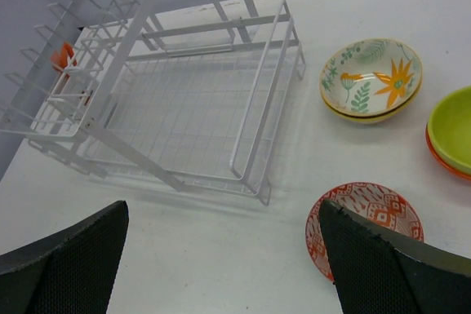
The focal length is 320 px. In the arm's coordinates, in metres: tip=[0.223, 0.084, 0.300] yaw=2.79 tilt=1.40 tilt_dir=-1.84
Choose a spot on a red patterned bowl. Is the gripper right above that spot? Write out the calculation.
Red patterned bowl: at (379, 205)
Where the gripper would land: (329, 281)
Gap right in the image ≈ 0.072 m
Gap up in the image ≈ 0.076 m
Image right, in the arm's axes = (cos(yaw), sin(yaw)) = (cos(2.79), sin(2.79)) = (-0.939, 0.344)
Image up, in the arm's axes = (-sin(yaw), cos(yaw)) = (-0.344, -0.939)
Move = gap right * image right + gap up * image up = 0.072 * (-0.939, 0.344) + 0.076 * (-0.344, -0.939) = (-0.094, -0.047) m
Target = tip + move = (0.223, 0.084) + (-0.094, -0.047) = (0.129, 0.037) m
Length of the move = sqrt((-0.094)^2 + (-0.047)^2) = 0.105 m
Lined up (within 0.02 m)? 0.105 >= 0.02, so no
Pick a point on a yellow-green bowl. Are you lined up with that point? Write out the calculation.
Yellow-green bowl: at (459, 126)
Where the gripper would land: (329, 281)
Gap right in the image ≈ 0.174 m
Gap up in the image ≈ 0.153 m
Image right, in the arm's axes = (cos(yaw), sin(yaw)) = (cos(2.79), sin(2.79)) = (-0.939, 0.344)
Image up, in the arm's axes = (-sin(yaw), cos(yaw)) = (-0.344, -0.939)
Move = gap right * image right + gap up * image up = 0.174 * (-0.939, 0.344) + 0.153 * (-0.344, -0.939) = (-0.216, -0.084) m
Target = tip + move = (0.223, 0.084) + (-0.216, -0.084) = (0.007, 0.000) m
Length of the move = sqrt((-0.216)^2 + (-0.084)^2) = 0.232 m
Lined up (within 0.02 m)? 0.232 >= 0.02, so no
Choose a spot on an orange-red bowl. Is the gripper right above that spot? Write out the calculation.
Orange-red bowl: at (442, 159)
Where the gripper would land: (329, 281)
Gap right in the image ≈ 0.143 m
Gap up in the image ≈ 0.107 m
Image right, in the arm's axes = (cos(yaw), sin(yaw)) = (cos(2.79), sin(2.79)) = (-0.939, 0.344)
Image up, in the arm's axes = (-sin(yaw), cos(yaw)) = (-0.344, -0.939)
Move = gap right * image right + gap up * image up = 0.143 * (-0.939, 0.344) + 0.107 * (-0.344, -0.939) = (-0.171, -0.051) m
Target = tip + move = (0.223, 0.084) + (-0.171, -0.051) = (0.052, 0.033) m
Length of the move = sqrt((-0.171)^2 + (-0.051)^2) = 0.178 m
Lined up (within 0.02 m)? 0.178 >= 0.02, so no
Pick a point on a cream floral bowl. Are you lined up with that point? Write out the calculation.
Cream floral bowl: at (371, 77)
Where the gripper would land: (329, 281)
Gap right in the image ≈ 0.102 m
Gap up in the image ≈ 0.263 m
Image right, in the arm's axes = (cos(yaw), sin(yaw)) = (cos(2.79), sin(2.79)) = (-0.939, 0.344)
Image up, in the arm's axes = (-sin(yaw), cos(yaw)) = (-0.344, -0.939)
Move = gap right * image right + gap up * image up = 0.102 * (-0.939, 0.344) + 0.263 * (-0.344, -0.939) = (-0.186, -0.212) m
Target = tip + move = (0.223, 0.084) + (-0.186, -0.212) = (0.037, -0.128) m
Length of the move = sqrt((-0.186)^2 + (-0.212)^2) = 0.282 m
Lined up (within 0.02 m)? 0.282 >= 0.02, so no
